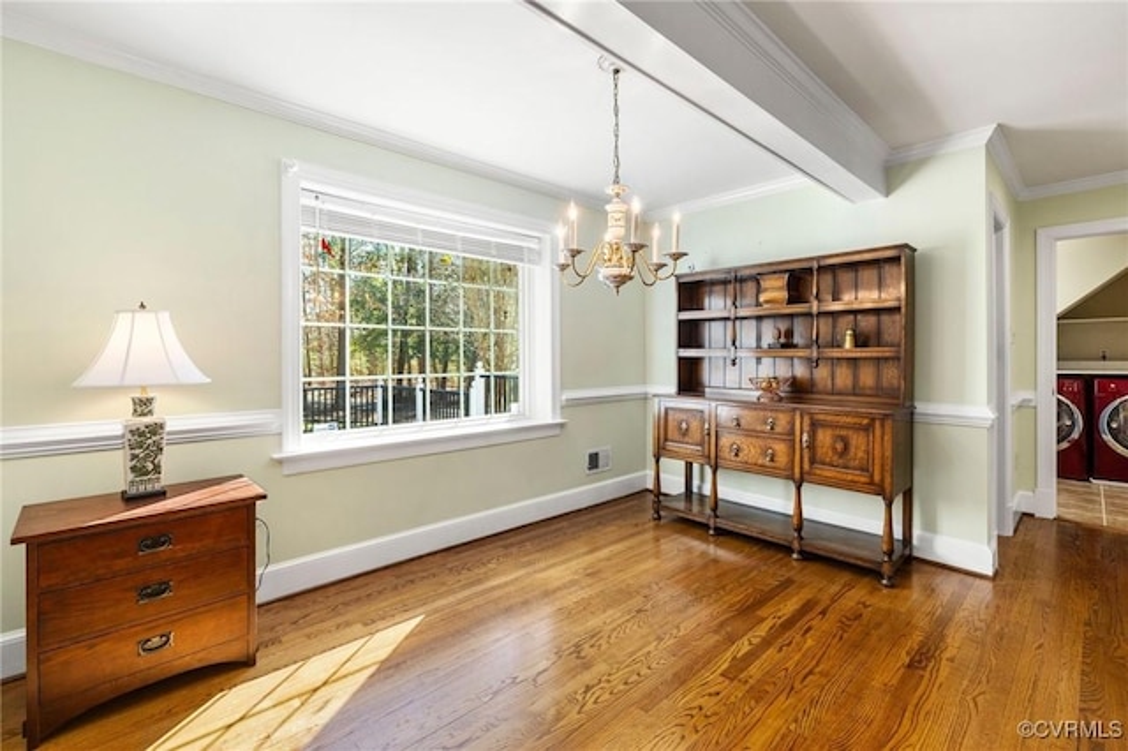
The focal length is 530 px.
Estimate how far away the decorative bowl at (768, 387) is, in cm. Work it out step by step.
Opposite edges: (748, 379), (793, 379)
Real span ≈ 29.6 cm
Apparent span = 793 - 748 = 45 px
Distance from the camera = focal length × real span / apparent span = 530 × 29.6 / 45 = 348.6 cm
